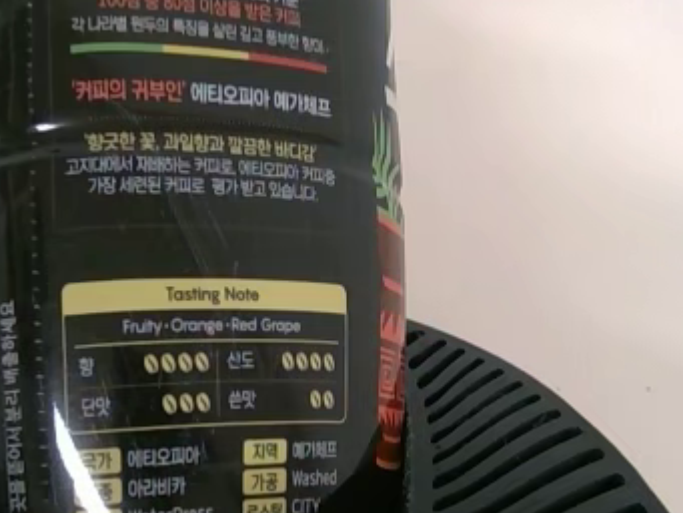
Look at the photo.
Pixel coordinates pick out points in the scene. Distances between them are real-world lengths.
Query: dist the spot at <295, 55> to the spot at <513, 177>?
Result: approximately 6.7 inches
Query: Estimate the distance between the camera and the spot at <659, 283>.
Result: approximately 9.4 inches
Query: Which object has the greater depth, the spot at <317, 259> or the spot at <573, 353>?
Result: the spot at <573, 353>
